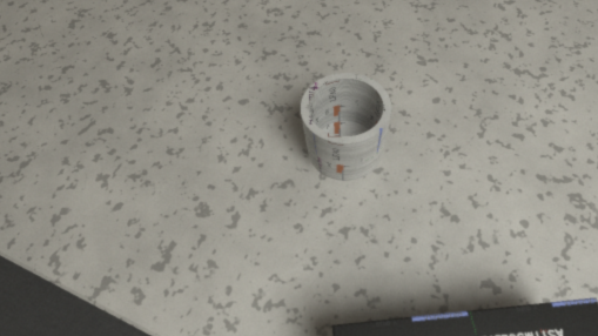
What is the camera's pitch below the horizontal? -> 58 deg
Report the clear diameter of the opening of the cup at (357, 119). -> 0.045 m
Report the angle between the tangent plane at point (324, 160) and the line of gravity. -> 2 deg
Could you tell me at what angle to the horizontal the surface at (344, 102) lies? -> 88 deg
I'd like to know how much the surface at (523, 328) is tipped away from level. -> 0 deg
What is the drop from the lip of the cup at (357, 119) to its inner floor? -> 0.042 m
